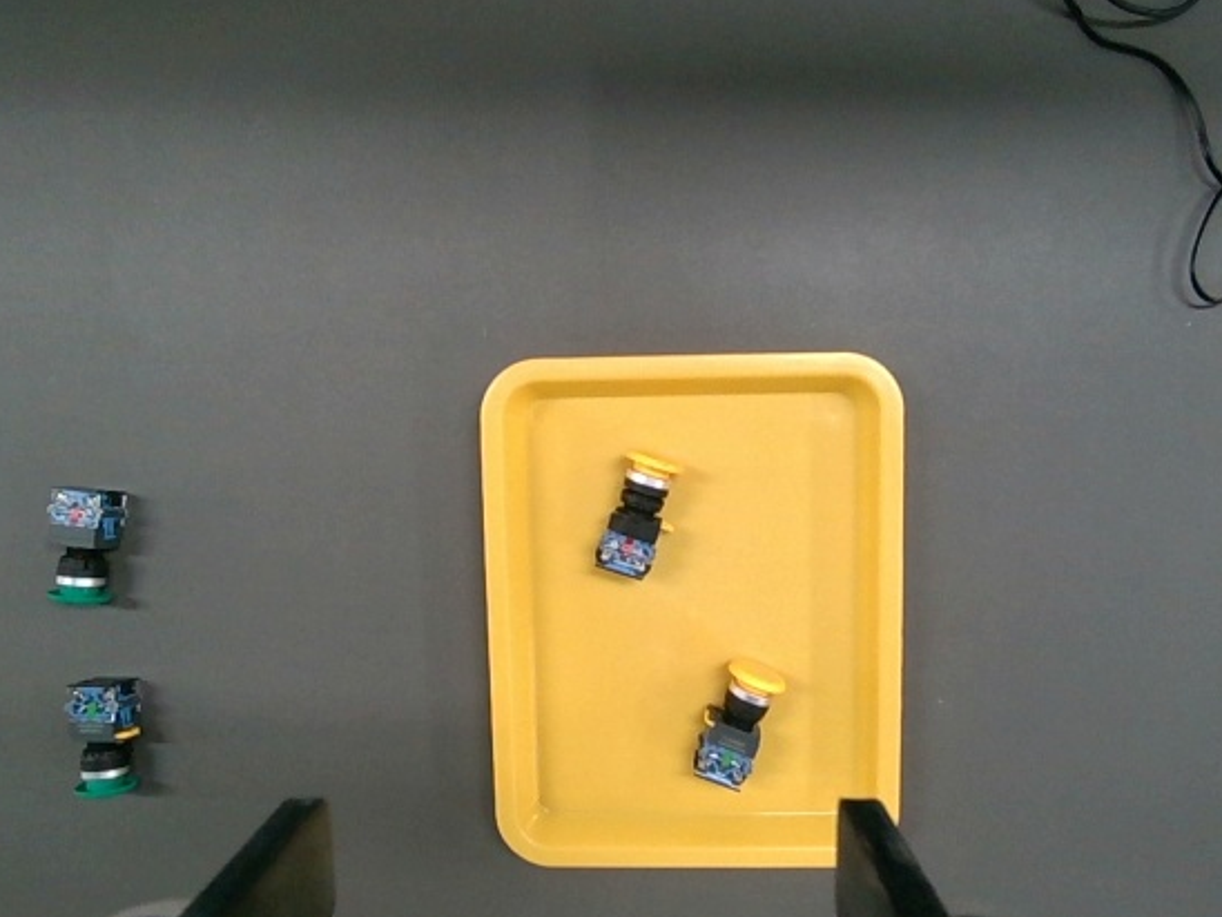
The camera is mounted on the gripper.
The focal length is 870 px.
From the viewpoint of this photo, the yellow tray at pixel (779, 556) is 575 mm away.
The estimated width of the yellow tray at pixel (779, 556) is 265 mm.
